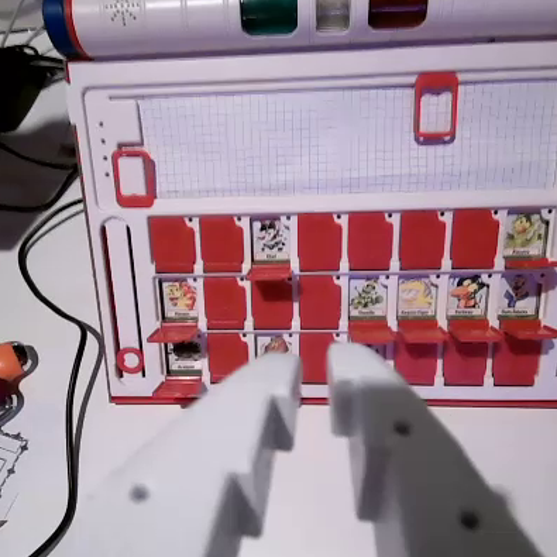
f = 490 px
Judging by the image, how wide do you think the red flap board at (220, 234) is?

27 mm

